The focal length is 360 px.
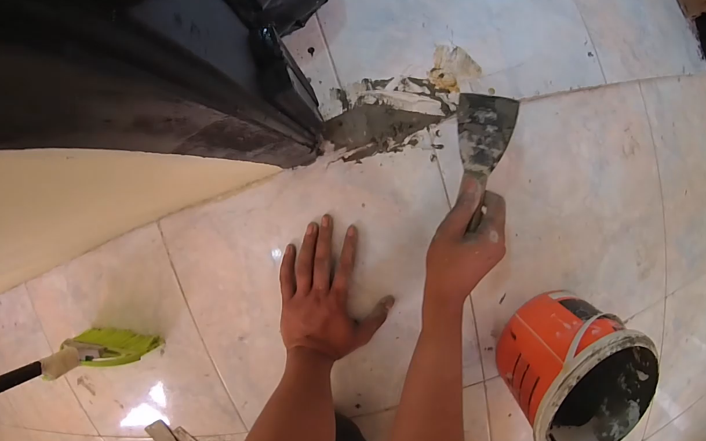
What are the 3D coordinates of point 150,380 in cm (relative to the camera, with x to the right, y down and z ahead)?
(-34.7, 27.4, 50.1)

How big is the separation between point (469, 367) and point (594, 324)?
21.2cm

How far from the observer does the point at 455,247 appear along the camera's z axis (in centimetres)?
35.7

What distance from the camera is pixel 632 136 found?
1.418ft

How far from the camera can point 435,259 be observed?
37.5cm

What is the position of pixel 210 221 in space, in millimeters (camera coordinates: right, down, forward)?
(-196, 0, 468)

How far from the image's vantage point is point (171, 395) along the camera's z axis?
507 millimetres

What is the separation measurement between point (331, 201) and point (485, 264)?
20.8cm

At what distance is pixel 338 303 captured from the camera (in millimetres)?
444

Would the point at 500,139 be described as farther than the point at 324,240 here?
No

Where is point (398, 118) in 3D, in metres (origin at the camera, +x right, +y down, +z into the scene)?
(0.057, -0.127, 0.434)

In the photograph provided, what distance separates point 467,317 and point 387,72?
349mm

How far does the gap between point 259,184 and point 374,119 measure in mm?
170

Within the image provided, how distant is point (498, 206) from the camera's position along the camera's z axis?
37.3cm

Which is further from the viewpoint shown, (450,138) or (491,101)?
(450,138)

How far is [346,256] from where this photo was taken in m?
0.450

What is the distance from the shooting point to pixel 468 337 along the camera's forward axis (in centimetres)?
48.0

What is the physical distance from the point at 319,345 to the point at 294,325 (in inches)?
1.71

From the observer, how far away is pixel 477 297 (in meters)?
0.475

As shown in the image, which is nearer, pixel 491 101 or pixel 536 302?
pixel 491 101

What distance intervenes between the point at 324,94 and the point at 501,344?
16.68 inches
